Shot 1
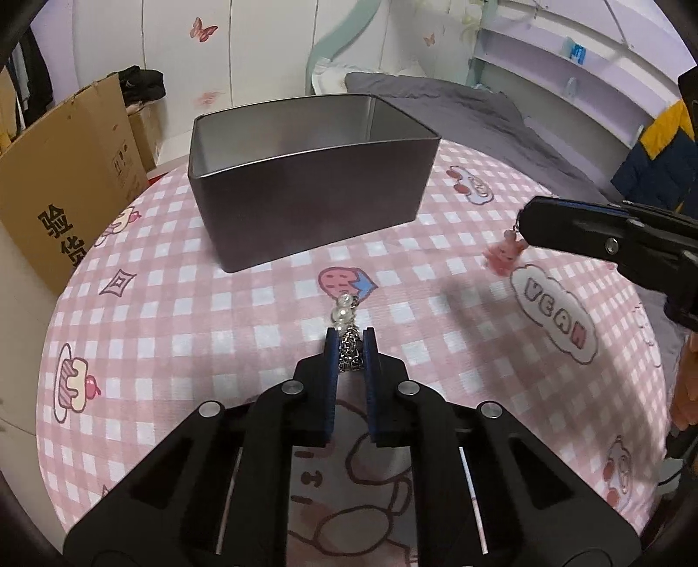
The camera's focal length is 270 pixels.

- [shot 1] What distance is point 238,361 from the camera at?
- The depth is 4.6 in.
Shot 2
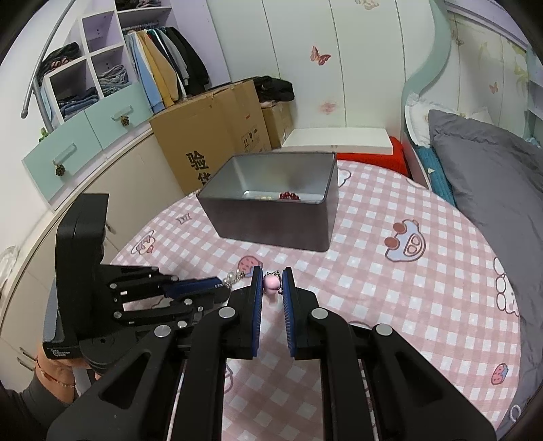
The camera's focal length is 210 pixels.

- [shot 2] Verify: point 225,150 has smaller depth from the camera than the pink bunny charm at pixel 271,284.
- no
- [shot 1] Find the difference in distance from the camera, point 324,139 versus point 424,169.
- 2.0 in behind.
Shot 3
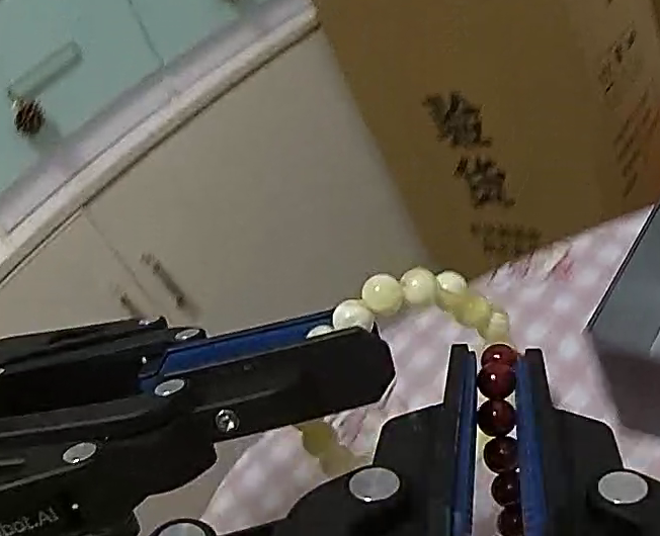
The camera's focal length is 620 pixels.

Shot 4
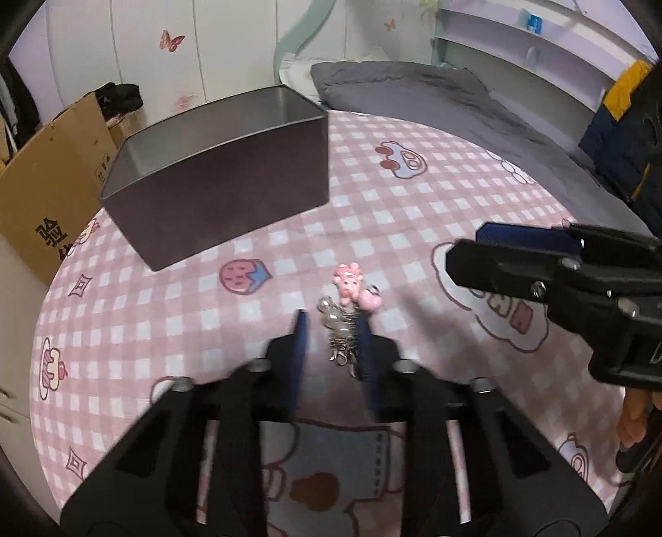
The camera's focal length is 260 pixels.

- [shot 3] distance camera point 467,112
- 36.0 in from the camera.
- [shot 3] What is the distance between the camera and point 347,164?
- About 44.1 in.
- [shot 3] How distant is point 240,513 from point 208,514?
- Close to 1.0 in.
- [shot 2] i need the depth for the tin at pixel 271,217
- 7.9 in, roughly.
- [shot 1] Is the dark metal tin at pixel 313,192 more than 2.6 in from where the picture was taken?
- yes
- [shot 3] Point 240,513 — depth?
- 13.1 in from the camera.
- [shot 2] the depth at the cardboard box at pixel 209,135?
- That's 30.5 in.
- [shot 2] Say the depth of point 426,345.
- About 4.5 in.
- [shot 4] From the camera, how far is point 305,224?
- Estimated at 6.7 in.
